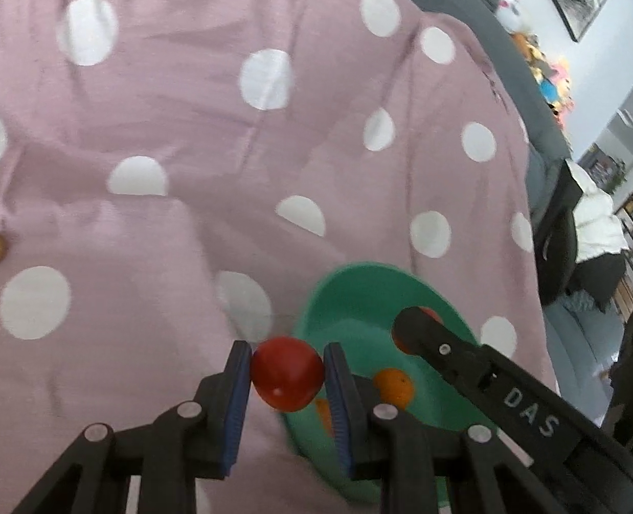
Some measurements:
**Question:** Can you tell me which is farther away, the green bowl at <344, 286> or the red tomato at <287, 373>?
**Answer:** the green bowl

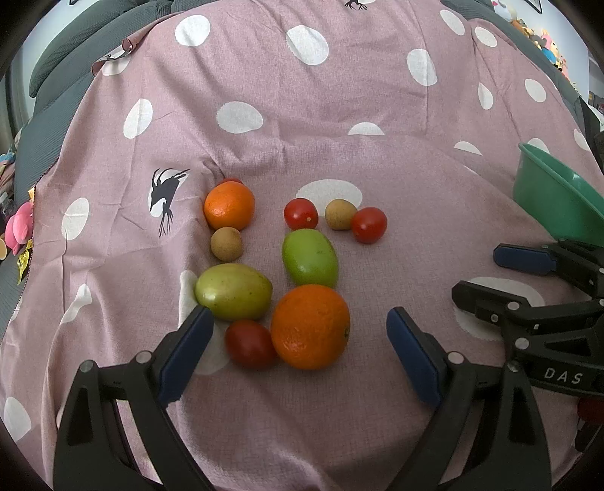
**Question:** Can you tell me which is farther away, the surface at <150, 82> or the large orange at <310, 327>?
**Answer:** the surface at <150, 82>

